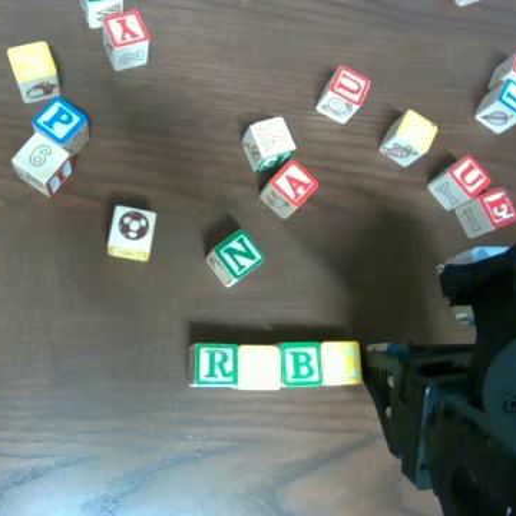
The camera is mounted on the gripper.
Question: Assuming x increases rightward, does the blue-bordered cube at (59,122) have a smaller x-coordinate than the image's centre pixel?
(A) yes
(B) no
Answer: (A) yes

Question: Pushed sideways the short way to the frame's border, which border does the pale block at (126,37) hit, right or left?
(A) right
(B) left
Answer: (B) left

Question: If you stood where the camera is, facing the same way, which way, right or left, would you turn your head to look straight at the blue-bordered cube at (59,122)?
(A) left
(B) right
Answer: (A) left

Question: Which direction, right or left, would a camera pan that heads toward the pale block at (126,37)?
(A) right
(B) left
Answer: (B) left

